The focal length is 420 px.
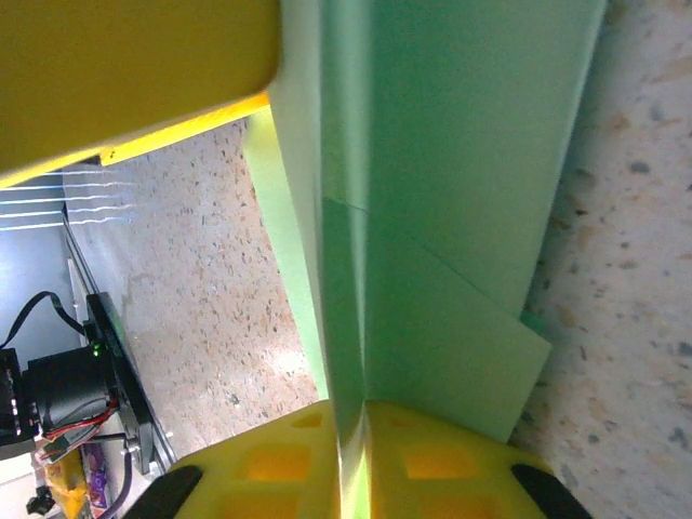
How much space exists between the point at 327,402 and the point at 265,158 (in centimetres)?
6.7

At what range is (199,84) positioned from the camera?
0.157 feet

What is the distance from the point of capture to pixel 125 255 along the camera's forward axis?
297mm

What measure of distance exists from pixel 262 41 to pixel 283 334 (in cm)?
9.2

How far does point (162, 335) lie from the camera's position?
25.3cm

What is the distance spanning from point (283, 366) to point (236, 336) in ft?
0.115

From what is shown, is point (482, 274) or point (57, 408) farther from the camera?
point (57, 408)

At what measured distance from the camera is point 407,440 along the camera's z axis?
2.79 inches

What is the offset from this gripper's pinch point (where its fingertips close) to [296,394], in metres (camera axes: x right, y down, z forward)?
(-0.017, 0.005, 0.037)

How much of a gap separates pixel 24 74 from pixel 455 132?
0.051m

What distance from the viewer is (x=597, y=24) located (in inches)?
1.99

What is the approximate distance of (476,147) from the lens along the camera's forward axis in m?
0.061

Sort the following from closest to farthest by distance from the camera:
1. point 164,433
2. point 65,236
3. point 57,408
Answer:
point 164,433 < point 57,408 < point 65,236

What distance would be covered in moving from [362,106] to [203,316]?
0.474ft

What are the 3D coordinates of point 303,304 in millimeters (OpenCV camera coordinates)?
(-12, 11, 115)

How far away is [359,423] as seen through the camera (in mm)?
84

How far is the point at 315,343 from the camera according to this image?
11.4cm

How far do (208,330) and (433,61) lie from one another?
156 mm

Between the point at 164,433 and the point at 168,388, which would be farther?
the point at 164,433

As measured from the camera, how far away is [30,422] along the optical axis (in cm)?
32.8

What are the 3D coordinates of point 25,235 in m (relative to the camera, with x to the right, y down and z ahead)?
(-0.447, -0.040, 0.580)

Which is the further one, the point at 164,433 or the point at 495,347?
the point at 164,433

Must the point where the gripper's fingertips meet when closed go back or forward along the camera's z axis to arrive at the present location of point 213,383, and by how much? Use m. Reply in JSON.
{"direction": "forward", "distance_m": 0.099}

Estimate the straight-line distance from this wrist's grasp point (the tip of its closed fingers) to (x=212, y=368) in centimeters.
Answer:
11.6

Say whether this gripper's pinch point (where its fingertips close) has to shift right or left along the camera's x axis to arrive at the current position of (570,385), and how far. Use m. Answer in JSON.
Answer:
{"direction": "right", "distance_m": 0.031}

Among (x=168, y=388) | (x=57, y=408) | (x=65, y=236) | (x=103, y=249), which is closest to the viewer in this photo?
(x=168, y=388)

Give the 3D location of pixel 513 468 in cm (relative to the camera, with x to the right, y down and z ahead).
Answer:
(2.4, 3.0, 6.2)
